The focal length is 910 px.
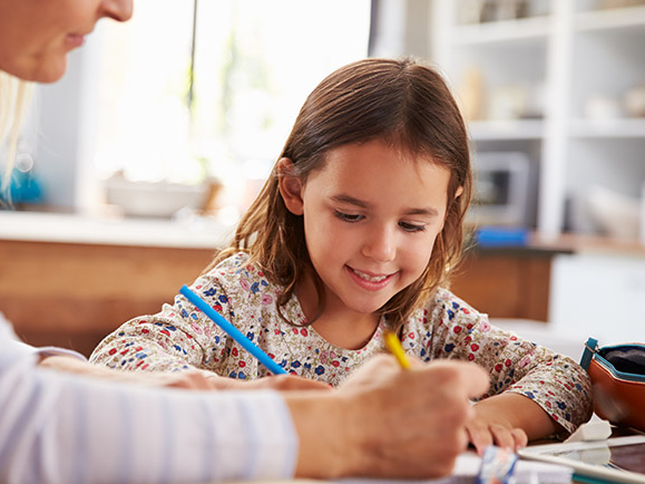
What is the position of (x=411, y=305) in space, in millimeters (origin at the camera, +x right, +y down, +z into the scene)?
(122, 86, 1251)

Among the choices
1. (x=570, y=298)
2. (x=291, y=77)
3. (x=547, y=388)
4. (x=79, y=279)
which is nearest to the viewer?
(x=547, y=388)

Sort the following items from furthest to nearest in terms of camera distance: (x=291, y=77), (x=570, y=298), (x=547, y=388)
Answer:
1. (x=291, y=77)
2. (x=570, y=298)
3. (x=547, y=388)

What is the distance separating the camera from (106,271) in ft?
8.24

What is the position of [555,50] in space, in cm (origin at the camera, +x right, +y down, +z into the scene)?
(116, -95, 458)

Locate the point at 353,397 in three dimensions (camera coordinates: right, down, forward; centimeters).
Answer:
(2, 11, 62)

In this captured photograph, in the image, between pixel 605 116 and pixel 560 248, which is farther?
pixel 605 116

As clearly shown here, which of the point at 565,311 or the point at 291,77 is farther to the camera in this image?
the point at 291,77

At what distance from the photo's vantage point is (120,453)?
20.6 inches

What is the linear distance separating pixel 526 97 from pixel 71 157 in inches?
96.0

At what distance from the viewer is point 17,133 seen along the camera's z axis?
3.49 feet

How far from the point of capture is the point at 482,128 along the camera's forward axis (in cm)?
502

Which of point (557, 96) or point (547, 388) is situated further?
point (557, 96)

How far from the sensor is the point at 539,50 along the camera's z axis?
5181 mm

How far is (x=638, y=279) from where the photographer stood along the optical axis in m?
3.91

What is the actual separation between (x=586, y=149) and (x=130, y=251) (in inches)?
112

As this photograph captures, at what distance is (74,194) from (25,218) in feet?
6.72

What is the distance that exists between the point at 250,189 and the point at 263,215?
366cm

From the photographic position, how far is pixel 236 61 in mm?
5531

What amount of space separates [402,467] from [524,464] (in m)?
0.14

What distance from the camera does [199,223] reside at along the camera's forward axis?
8.95 ft

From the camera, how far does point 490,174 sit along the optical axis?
502 centimetres

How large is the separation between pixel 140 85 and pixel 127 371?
4.58m
